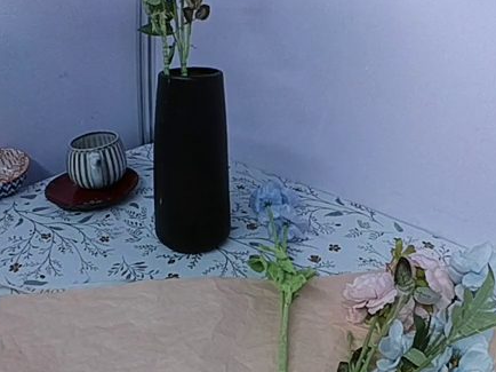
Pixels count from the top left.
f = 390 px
1. From the camera, how far is the black vase?
0.397 m.
2. Teleop here, how wide is the black vase so I can set the jaws?
0.084 m.
3. Order the pale blue bloom near 470,263 and the red saucer by distance to the camera: which is closest?
The pale blue bloom.
